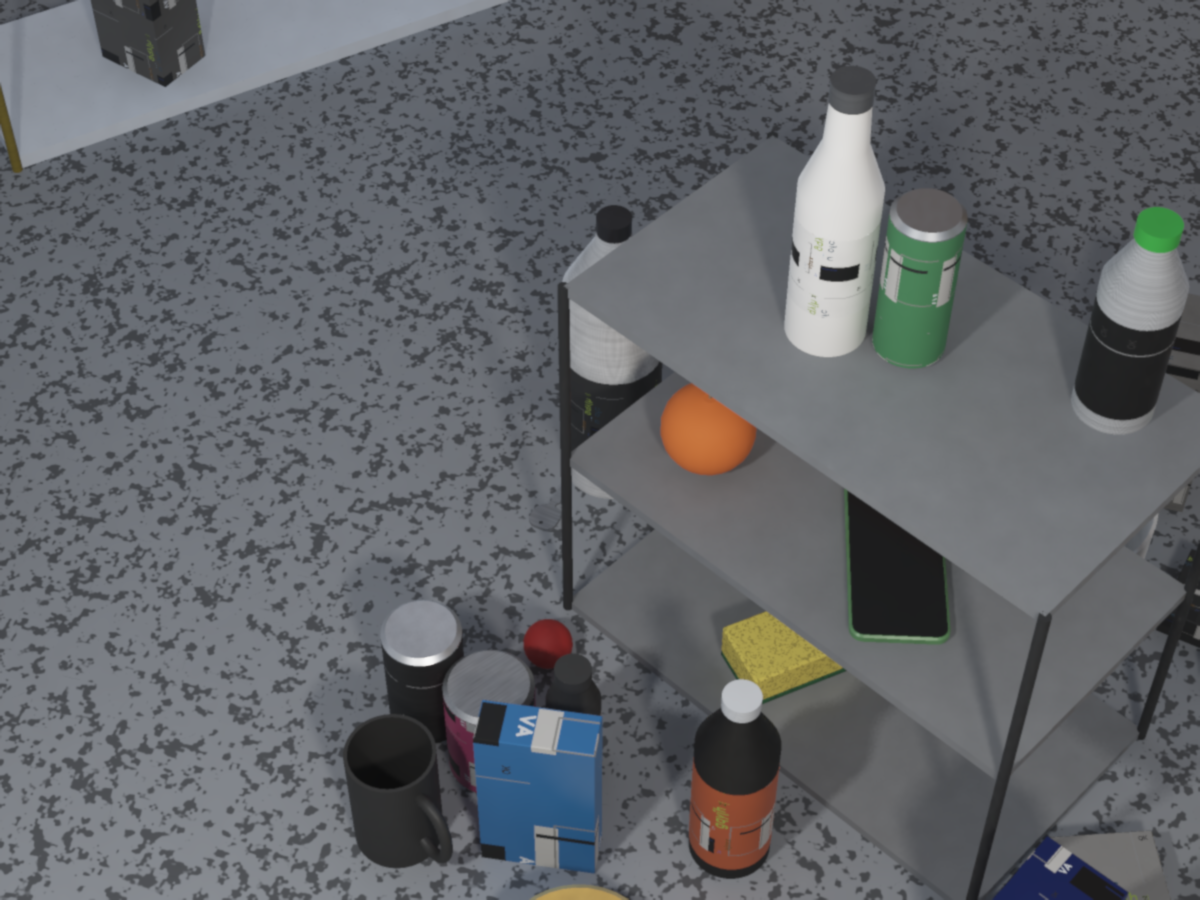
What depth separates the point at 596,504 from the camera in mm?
2003

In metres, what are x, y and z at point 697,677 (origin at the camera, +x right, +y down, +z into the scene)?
(0.084, 0.195, 1.864)

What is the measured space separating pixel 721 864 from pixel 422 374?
615 mm

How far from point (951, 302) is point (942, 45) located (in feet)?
3.235

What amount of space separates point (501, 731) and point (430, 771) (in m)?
0.084

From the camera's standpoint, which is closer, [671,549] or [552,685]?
[552,685]

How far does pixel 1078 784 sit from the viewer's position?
1794 millimetres

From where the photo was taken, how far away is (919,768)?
1804 millimetres

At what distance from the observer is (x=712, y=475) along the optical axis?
69.26 inches

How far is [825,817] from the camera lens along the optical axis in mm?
1784

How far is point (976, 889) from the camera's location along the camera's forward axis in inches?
66.22

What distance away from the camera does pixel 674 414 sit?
1722 millimetres

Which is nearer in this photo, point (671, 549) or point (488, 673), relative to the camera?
point (488, 673)

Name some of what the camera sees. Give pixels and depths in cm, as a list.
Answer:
- bottle [836,225]: 148.2 cm
- mug [401,812]: 169.0 cm

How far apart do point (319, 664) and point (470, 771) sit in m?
0.193

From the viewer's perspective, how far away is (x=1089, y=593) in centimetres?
168.1

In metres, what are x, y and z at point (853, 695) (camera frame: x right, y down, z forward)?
(0.216, 0.209, 1.852)

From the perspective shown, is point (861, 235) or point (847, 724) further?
point (847, 724)
